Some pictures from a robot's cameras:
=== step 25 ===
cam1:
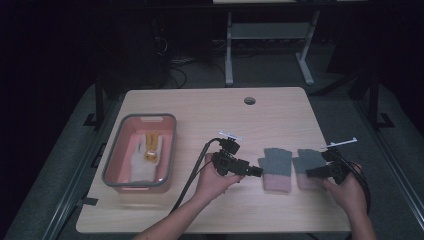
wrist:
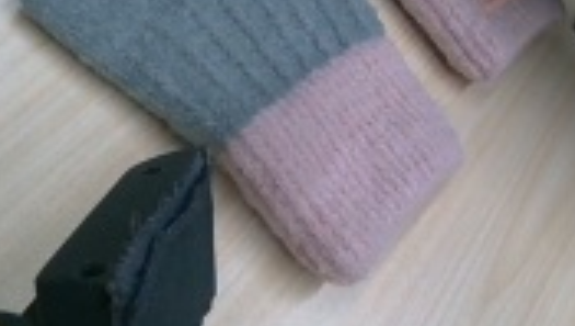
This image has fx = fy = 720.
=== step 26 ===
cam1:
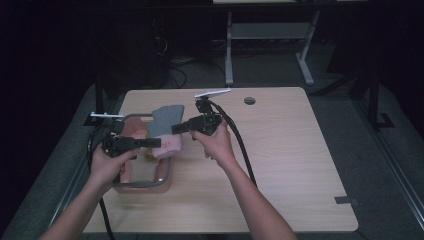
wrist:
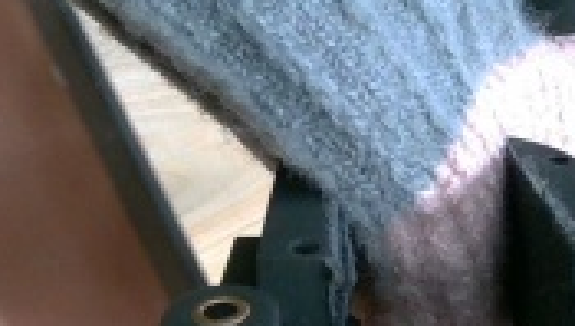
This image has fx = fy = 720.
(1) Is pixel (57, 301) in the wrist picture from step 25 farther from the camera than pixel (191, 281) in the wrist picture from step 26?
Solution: no
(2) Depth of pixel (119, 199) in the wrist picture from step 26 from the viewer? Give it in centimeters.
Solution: 17.9
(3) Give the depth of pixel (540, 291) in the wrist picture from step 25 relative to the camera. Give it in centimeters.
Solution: 25.0
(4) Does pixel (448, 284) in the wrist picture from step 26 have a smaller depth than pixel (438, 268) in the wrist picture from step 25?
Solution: yes
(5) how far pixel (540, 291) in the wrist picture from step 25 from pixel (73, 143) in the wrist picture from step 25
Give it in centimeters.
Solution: 16.6
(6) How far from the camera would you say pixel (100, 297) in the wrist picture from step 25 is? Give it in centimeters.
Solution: 7.1
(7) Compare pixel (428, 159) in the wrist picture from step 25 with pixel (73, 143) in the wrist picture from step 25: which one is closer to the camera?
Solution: pixel (73, 143) in the wrist picture from step 25
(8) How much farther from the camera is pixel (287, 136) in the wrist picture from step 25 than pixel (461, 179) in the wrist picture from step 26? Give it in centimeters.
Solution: 10.9
